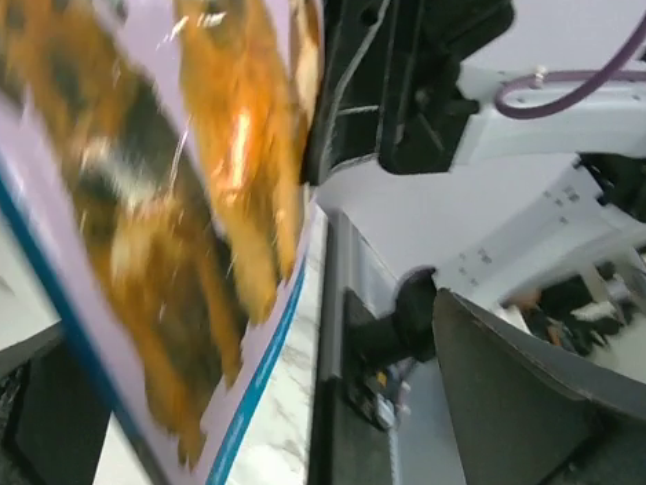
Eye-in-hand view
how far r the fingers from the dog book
8.2 cm.

